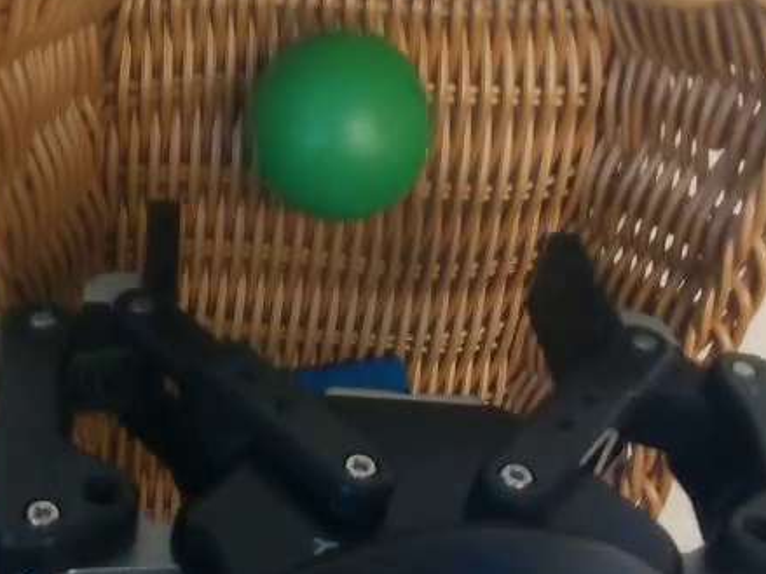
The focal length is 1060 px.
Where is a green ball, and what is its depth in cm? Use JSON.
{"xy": [341, 126], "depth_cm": 24.3}
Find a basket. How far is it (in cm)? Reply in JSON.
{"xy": [608, 88], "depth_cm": 27.1}
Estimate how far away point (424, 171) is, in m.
0.283
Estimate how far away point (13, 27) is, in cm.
21.8
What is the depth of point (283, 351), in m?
0.317
